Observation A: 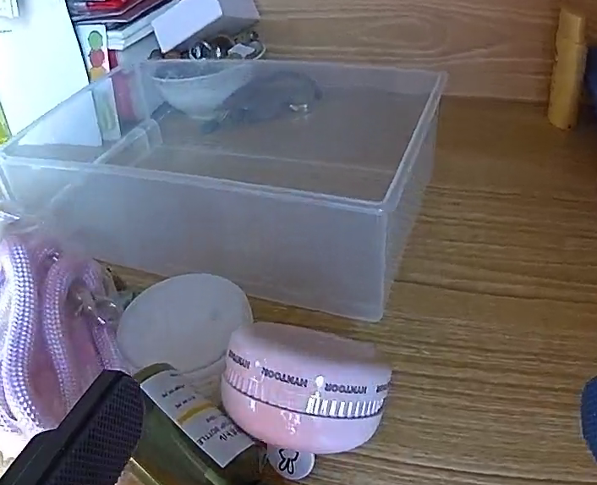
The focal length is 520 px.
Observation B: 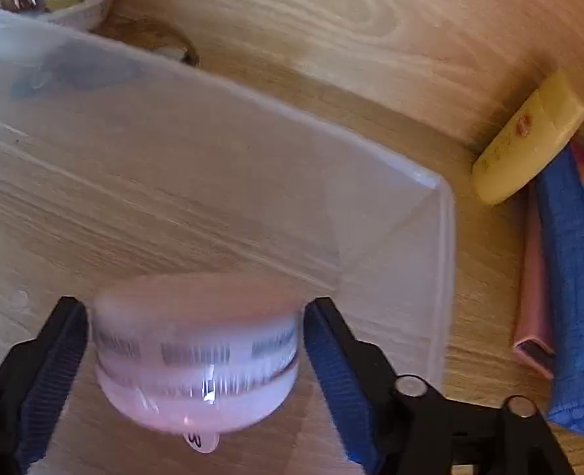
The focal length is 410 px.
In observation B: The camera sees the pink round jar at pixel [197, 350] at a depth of 9 centimetres.
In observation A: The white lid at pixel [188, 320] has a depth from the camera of 23 centimetres.
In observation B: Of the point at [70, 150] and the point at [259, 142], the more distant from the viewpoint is the point at [70, 150].
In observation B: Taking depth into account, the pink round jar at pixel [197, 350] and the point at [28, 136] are 16 centimetres apart.
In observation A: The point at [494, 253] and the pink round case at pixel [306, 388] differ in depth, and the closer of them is the pink round case at pixel [306, 388].
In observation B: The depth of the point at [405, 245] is 15 centimetres.
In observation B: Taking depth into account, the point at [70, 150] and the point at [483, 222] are 26 centimetres apart.
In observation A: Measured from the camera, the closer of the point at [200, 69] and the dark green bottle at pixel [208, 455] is the dark green bottle at pixel [208, 455].
